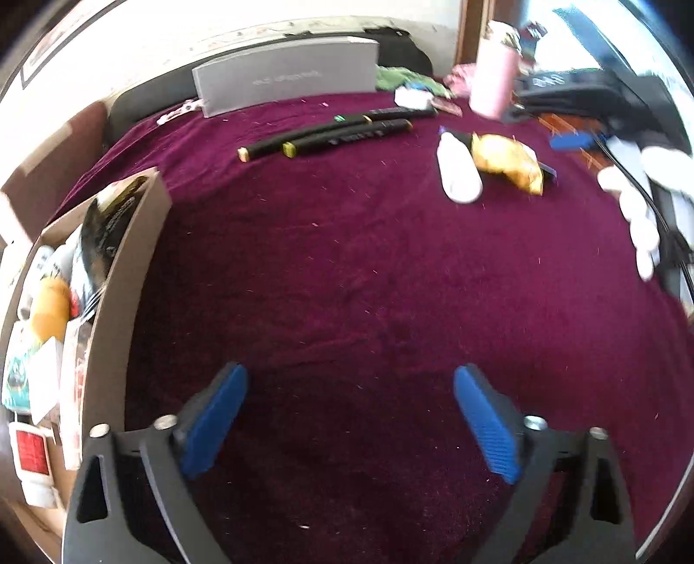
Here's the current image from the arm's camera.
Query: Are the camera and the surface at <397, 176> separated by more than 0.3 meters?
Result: no
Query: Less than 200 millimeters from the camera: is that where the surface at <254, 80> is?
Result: no
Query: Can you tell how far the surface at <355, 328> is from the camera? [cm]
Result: ~13 centimeters
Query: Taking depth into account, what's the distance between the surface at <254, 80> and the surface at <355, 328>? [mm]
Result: ~399 millimeters
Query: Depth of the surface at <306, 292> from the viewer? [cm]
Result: ~14 centimeters
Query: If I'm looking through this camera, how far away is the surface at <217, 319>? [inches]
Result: ~5 inches
